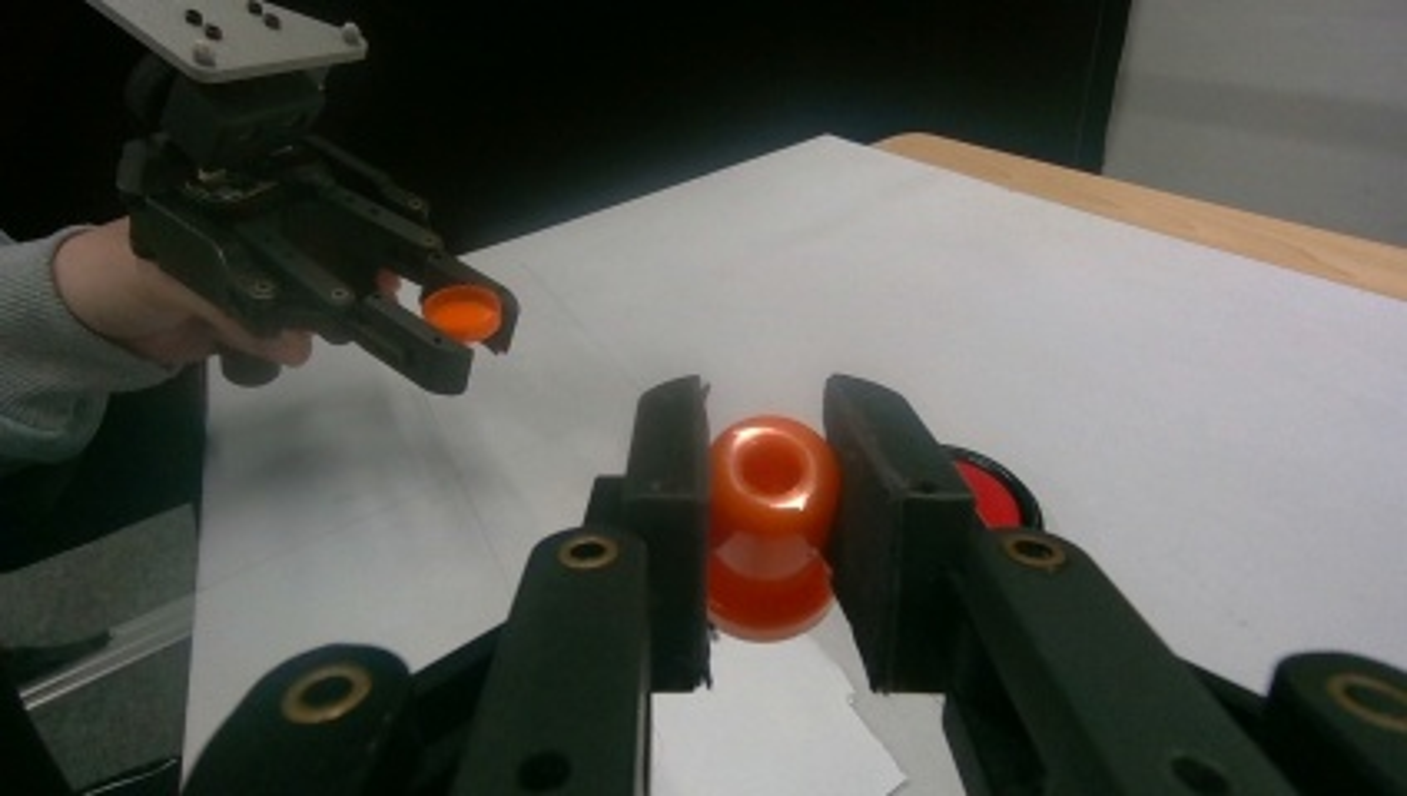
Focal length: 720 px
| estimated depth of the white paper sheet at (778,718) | 206 mm |
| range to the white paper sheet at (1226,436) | 269 mm |
